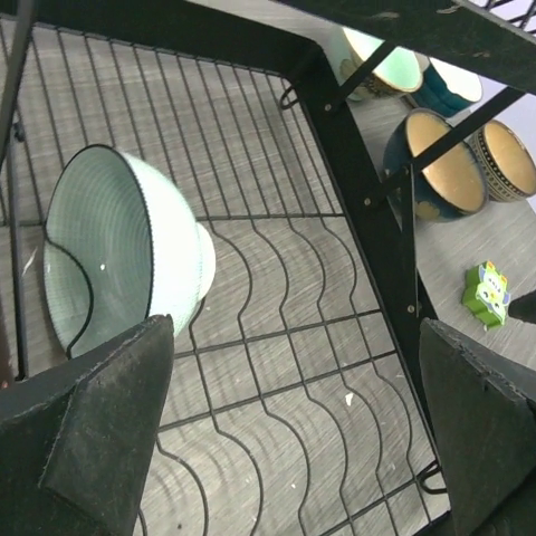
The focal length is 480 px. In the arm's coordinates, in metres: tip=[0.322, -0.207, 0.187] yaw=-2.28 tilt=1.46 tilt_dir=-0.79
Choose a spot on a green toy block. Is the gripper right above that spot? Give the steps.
Green toy block: at (486, 296)
Going straight down, the gripper lands at: (129, 439)
Gap right in the image ~ 0.342 m
Gap up in the image ~ 0.189 m
Image right, in the arm's axes = (cos(yaw), sin(yaw)) = (cos(-2.28), sin(-2.28)) = (-0.651, -0.759)
Image up, in the arm's axes = (-sin(yaw), cos(yaw)) = (0.759, -0.651)
Move = gap right * image right + gap up * image up = 0.342 * (-0.651, -0.759) + 0.189 * (0.759, -0.651) = (-0.079, -0.383) m
Target = tip + move = (0.322, -0.207) + (-0.079, -0.383) = (0.243, -0.590) m
Length of the move = sqrt((-0.079)**2 + (-0.383)**2) = 0.391 m
Lined up (within 0.02 m)? 0.391 >= 0.02, so no
